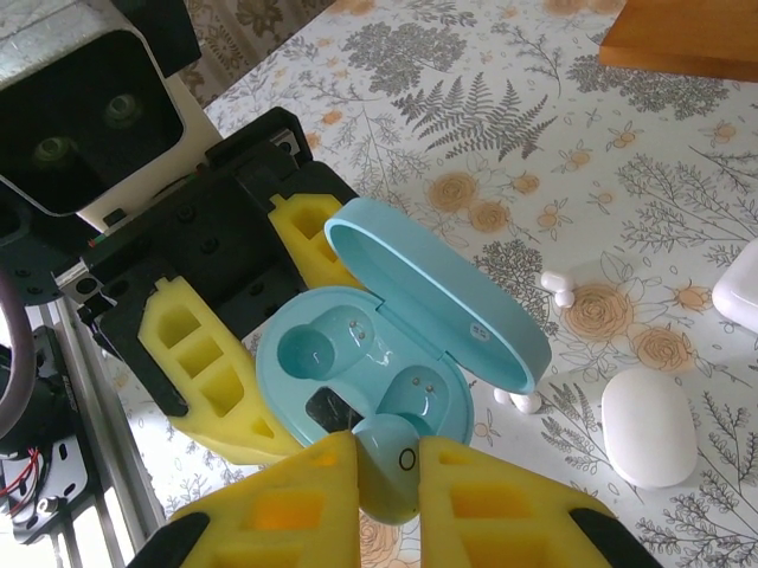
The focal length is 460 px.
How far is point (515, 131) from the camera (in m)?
0.385
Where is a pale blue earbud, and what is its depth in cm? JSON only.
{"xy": [397, 456], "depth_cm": 8.6}
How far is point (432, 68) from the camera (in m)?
0.460
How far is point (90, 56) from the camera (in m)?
0.091
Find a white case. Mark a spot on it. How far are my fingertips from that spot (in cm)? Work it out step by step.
Where the fingertips would meet: pixel (388, 459), depth: about 9.3 cm
White case: pixel (646, 426), depth: about 22.9 cm
Forward = object depth - fingertip depth = 22.9 - 9.3 = 13.6 cm
Right of the fingertips: about 13.1 cm
Down from the fingertips: about 3.6 cm
Total distance = sqrt(forward^2 + right^2 + down^2) = sqrt(13.6^2 + 13.1^2 + 3.6^2) = 19.2 cm
